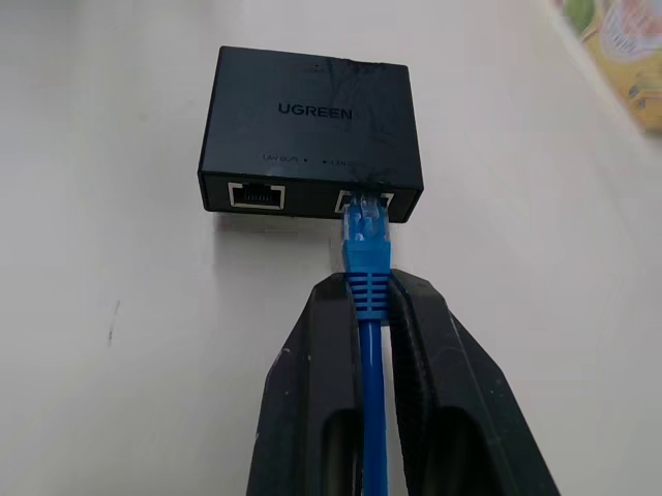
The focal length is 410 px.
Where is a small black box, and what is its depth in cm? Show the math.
Position in the image: (307, 131)
Edge pixels: (204, 128), (417, 141)
Span in pixels = √((417 − 204)² + (141 − 128)²) = 213 px
Real span ≈ 5.4 cm
Depth = focal length × real span ÷ span in pixels = 410 × 5.4 ÷ 213 = 10.4 cm
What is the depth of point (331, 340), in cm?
6.8
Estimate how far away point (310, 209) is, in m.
0.108
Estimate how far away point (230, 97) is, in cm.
10.3
